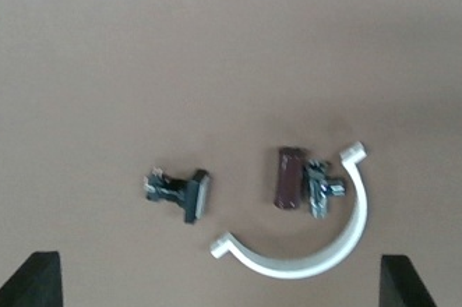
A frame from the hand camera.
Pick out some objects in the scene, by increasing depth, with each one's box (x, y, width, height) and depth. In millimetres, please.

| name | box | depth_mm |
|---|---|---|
| dark metal knob | [144, 169, 67, 54] | 559 |
| white curved handle | [211, 142, 157, 137] | 580 |

